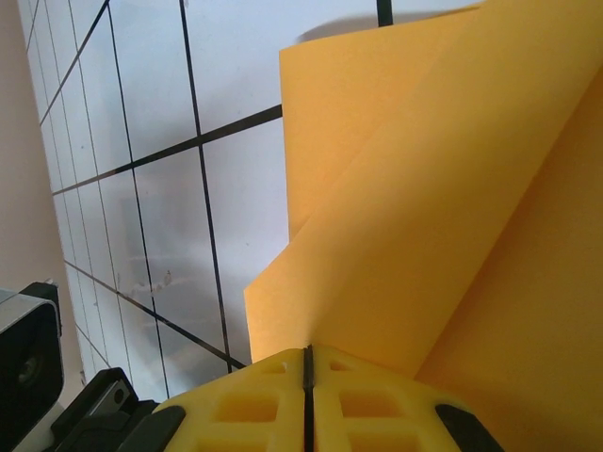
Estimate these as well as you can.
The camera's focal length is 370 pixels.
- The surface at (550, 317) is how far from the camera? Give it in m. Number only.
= 0.063
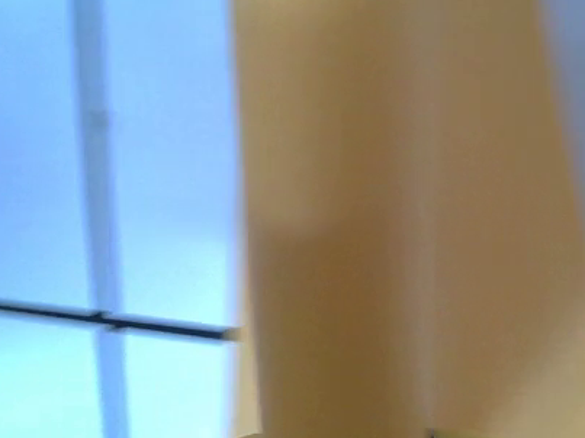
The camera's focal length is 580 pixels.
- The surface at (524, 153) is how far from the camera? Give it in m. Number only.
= 0.120
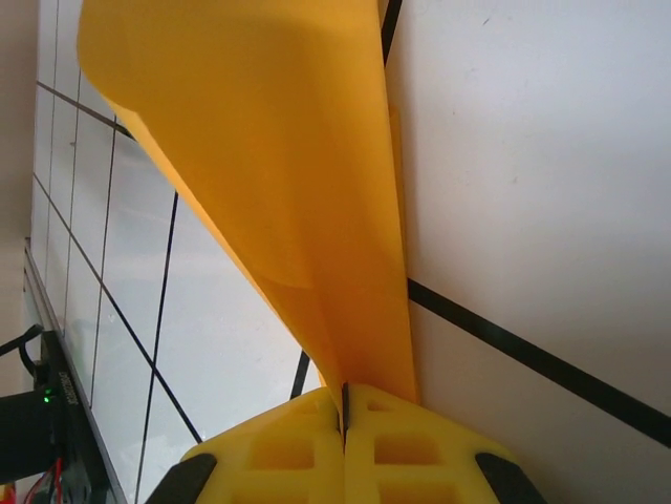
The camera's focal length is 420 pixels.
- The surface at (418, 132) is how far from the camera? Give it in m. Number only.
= 0.085
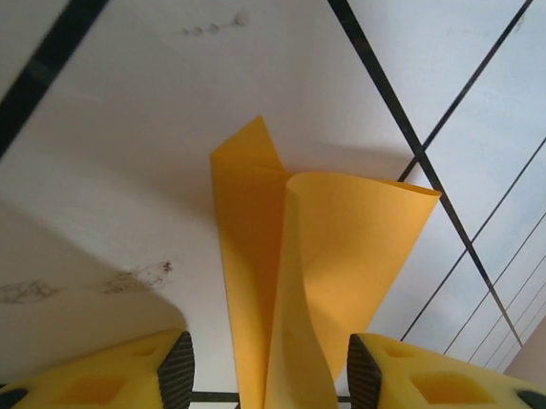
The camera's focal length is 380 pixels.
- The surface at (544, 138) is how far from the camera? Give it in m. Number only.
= 0.197
